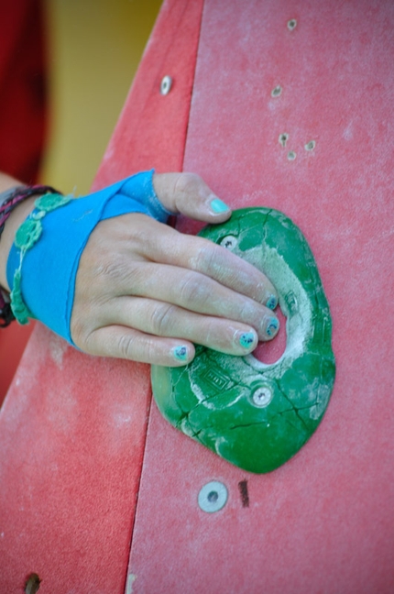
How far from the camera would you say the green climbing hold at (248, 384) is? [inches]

18 in

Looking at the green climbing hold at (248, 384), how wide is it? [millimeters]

102 mm

